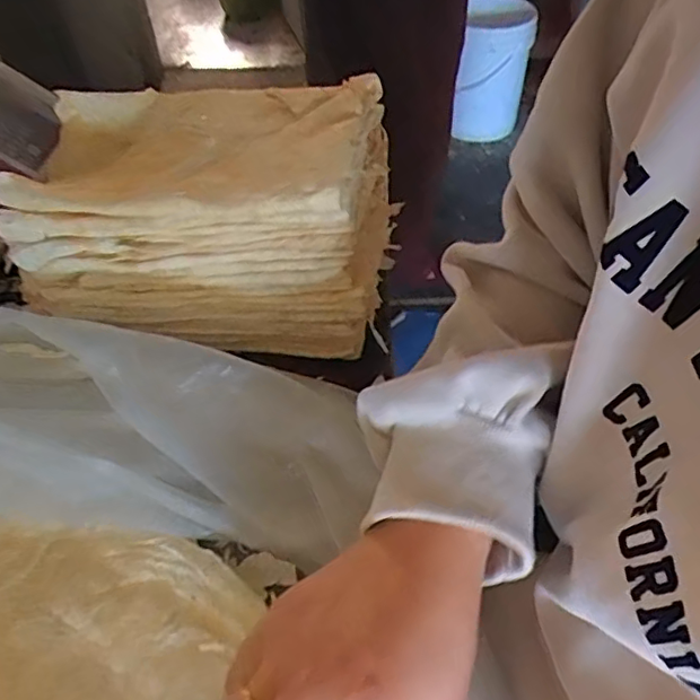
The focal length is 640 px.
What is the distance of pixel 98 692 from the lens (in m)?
0.332

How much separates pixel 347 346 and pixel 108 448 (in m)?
0.193

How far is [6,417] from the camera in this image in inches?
15.22

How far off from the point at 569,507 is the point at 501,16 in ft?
5.928

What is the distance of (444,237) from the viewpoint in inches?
82.72

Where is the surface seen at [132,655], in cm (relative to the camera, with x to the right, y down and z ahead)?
(-11.8, 16.6, 34.2)

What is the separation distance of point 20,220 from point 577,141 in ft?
1.256

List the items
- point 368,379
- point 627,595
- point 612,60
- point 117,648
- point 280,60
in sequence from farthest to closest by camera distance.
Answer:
point 280,60 > point 368,379 > point 117,648 > point 612,60 > point 627,595

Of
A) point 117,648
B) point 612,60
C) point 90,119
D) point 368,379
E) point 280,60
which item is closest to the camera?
point 612,60

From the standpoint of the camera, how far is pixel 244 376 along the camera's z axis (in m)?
0.410

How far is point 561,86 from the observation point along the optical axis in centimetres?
30.9

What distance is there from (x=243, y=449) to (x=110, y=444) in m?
0.083

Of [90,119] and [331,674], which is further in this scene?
[90,119]

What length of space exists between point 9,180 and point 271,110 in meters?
0.197

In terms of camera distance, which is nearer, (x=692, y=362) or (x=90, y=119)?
(x=692, y=362)

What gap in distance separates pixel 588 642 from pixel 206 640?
0.191 m

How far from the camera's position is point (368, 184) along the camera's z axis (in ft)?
1.566

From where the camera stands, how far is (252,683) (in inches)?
10.01

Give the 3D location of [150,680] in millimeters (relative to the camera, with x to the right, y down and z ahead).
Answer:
(-106, 175, 333)

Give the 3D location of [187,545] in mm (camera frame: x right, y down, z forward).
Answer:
(-94, 114, 368)

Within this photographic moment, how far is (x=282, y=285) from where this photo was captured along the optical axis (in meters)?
0.462

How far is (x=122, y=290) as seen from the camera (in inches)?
18.97
